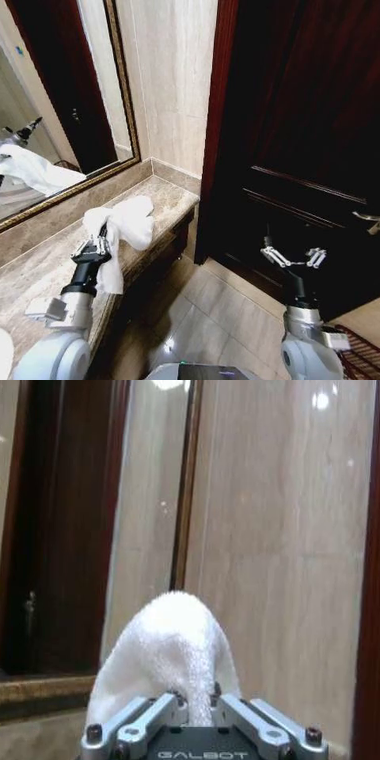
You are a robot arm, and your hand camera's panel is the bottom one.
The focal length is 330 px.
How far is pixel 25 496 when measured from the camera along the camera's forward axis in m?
1.517

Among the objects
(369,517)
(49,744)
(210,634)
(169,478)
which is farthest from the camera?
(169,478)

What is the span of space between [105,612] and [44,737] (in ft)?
1.747

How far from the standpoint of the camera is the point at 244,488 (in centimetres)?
83.1

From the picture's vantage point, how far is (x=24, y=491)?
1513 millimetres

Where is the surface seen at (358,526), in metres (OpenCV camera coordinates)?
(0.337, -0.064, 0.669)

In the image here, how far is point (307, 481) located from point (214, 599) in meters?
0.299

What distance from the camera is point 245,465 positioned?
0.838 metres

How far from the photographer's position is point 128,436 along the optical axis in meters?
1.074

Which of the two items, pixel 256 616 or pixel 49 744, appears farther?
pixel 256 616

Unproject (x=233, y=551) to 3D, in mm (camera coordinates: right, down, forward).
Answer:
(109, -33, 822)

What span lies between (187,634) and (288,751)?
7.4 centimetres

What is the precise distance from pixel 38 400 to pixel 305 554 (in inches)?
56.56

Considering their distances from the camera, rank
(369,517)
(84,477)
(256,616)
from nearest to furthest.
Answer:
(369,517) → (256,616) → (84,477)

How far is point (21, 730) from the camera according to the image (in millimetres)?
463

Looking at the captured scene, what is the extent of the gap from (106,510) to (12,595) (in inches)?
28.99

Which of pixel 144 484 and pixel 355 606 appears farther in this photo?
pixel 144 484

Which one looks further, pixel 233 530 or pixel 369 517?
pixel 233 530

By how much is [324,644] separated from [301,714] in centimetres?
11.8

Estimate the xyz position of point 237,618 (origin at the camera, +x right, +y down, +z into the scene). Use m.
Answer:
(0.112, 0.089, 0.791)

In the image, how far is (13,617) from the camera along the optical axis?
1466mm

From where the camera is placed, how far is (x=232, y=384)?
88.9 cm

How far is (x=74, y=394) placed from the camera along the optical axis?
4.927ft
